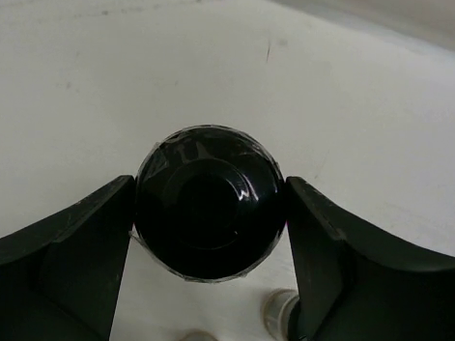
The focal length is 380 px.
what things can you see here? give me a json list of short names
["shiny black round object", "black gripper fingers", "small cylindrical object", "pale surface"]
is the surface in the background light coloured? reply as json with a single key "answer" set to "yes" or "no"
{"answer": "yes"}
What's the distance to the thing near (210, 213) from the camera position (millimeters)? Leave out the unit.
126
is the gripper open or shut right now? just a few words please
partly open, around a round object
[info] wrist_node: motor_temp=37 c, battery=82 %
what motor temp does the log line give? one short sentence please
the motor temp is 37 c.
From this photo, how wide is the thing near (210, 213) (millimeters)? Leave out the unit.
53
